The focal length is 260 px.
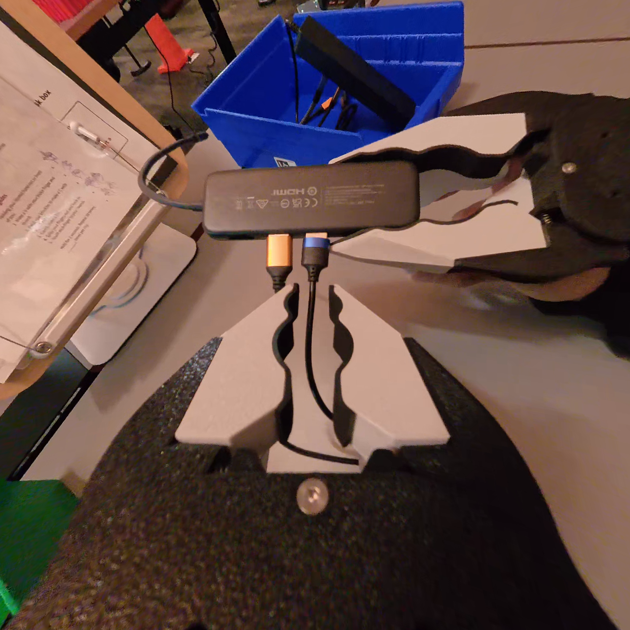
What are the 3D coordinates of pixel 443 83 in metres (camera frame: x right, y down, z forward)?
(0.156, -0.282, 0.321)

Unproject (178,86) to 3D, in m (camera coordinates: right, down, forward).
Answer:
(-1.253, -2.094, 2.418)

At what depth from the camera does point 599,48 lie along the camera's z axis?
0.343 meters

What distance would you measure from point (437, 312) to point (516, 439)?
0.402 feet

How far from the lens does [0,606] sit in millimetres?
271

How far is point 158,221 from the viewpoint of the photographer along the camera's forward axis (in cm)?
30.8

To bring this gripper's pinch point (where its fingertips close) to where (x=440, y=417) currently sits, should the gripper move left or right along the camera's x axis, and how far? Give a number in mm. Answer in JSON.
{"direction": "right", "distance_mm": 33}

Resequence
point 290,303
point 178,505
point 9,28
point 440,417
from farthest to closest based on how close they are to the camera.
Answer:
1. point 9,28
2. point 290,303
3. point 440,417
4. point 178,505

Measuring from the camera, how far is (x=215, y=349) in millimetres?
91

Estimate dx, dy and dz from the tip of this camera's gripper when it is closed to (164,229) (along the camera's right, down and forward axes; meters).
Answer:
(-0.251, -0.127, 0.287)

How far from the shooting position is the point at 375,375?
8.1cm

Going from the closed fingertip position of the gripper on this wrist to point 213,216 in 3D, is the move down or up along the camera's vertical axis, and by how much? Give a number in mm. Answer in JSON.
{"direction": "up", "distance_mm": 41}

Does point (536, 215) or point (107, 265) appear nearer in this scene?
point (536, 215)

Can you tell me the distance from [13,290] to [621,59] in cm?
72.2

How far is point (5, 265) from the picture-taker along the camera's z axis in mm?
241

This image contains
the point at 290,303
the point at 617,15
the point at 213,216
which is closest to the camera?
the point at 290,303

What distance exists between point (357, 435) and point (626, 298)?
0.728ft

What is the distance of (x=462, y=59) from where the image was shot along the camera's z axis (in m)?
0.320

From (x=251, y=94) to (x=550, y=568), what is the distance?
56.4cm

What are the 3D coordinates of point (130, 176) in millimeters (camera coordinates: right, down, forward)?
(-199, -149, 285)

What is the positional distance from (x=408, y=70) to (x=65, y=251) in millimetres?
471

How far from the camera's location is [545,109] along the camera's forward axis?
0.134 meters

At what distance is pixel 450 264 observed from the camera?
0.129 m

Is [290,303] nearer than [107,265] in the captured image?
Yes

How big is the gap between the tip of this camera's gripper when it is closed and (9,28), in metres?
0.356

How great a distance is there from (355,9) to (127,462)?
529 mm

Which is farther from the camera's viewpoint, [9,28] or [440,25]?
[440,25]
